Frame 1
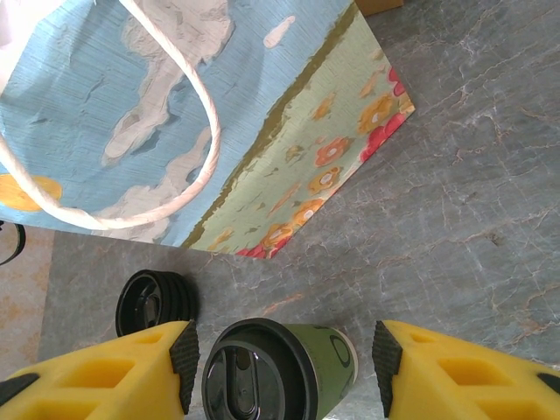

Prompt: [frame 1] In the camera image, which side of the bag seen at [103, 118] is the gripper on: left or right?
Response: right

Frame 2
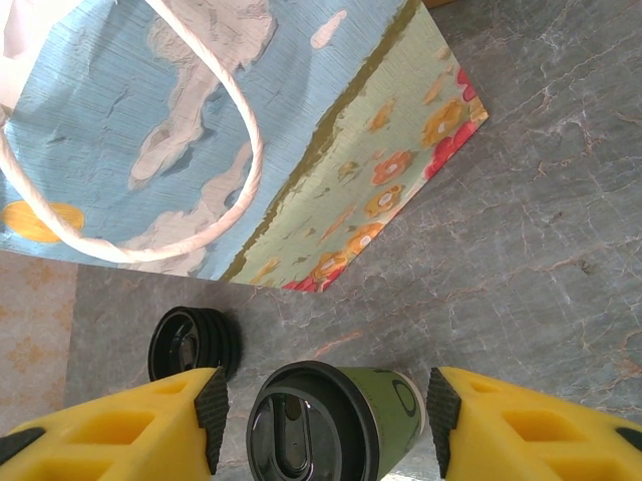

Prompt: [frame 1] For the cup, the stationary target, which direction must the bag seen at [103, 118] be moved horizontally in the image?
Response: right

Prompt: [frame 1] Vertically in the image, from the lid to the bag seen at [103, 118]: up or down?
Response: up

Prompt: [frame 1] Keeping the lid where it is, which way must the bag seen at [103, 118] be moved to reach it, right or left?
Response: right

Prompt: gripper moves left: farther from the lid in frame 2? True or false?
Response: false

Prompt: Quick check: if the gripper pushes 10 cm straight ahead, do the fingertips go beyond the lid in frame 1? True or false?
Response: true

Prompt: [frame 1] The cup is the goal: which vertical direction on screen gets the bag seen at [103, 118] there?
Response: down

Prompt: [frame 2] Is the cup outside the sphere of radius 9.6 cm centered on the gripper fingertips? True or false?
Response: true

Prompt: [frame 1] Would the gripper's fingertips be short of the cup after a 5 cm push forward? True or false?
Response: true

